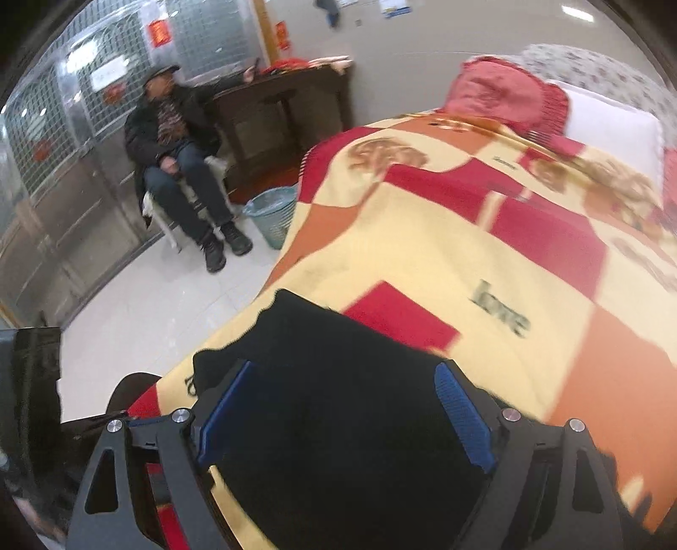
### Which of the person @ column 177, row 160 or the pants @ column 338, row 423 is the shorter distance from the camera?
pants

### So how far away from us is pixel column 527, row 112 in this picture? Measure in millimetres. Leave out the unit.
435

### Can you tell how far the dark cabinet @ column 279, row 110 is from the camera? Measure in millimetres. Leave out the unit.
1865

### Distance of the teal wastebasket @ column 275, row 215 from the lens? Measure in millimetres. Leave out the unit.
1046

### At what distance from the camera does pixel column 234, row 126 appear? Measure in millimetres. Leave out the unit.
1084

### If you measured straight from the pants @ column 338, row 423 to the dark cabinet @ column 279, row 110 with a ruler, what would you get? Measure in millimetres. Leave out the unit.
2482

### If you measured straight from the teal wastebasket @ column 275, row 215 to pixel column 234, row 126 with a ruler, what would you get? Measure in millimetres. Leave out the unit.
619

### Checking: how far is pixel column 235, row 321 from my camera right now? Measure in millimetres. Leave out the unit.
230

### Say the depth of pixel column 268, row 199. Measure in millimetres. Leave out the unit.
1138

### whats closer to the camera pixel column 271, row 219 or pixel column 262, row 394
pixel column 262, row 394

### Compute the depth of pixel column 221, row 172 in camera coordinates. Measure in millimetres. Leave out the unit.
1218

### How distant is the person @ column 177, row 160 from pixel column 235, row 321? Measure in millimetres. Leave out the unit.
1295

